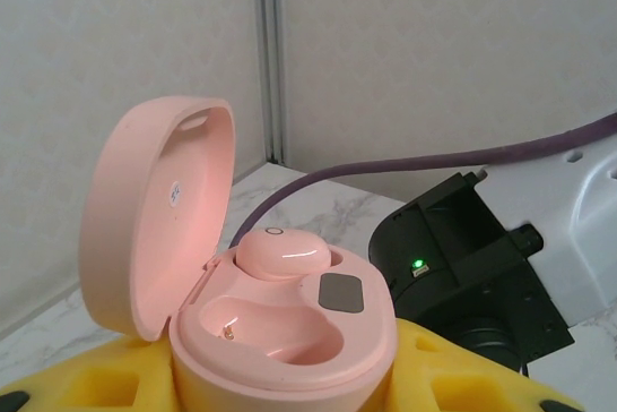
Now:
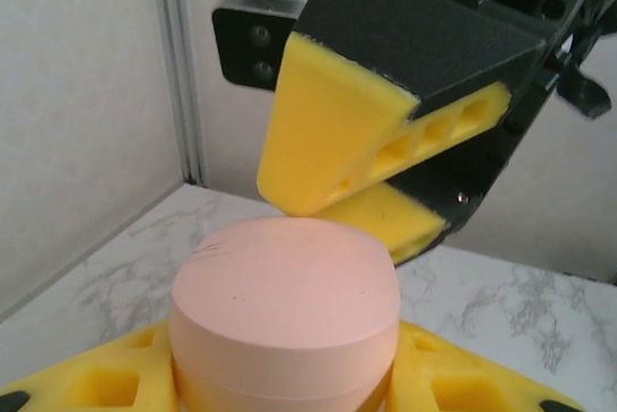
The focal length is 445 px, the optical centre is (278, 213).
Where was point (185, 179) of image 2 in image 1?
[268, 158]
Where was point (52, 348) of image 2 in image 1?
hidden
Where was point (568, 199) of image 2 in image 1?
out of view
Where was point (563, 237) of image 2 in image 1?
out of view
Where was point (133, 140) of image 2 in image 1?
hidden
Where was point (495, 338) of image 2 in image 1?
hidden
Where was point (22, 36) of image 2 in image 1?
[141, 21]
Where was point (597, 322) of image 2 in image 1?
out of view
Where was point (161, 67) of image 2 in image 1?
[253, 52]
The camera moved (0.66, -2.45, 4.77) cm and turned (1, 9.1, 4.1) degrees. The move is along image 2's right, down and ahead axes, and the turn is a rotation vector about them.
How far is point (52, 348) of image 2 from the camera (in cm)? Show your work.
In image 1: hidden, so can't triangulate
Depth by eye ≈ 50.6 cm
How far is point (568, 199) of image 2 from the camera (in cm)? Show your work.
In image 1: out of view, so can't triangulate
Depth by eye ≈ 61.7 cm
